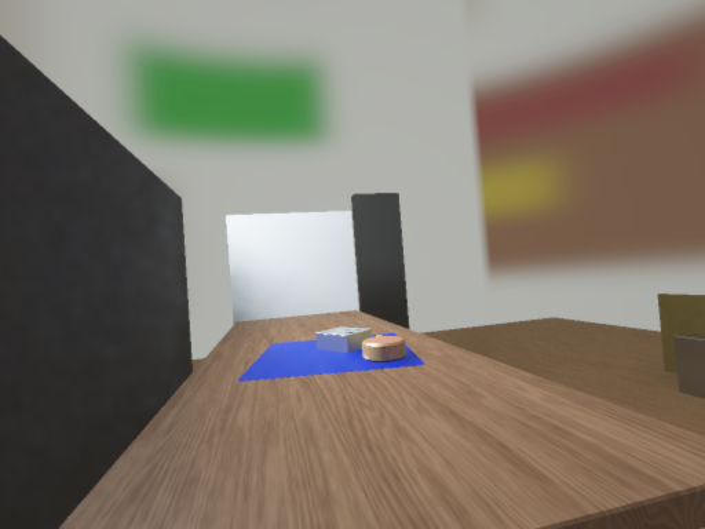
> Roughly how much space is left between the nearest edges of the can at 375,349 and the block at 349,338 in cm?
5.7
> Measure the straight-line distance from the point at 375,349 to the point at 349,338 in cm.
12.1
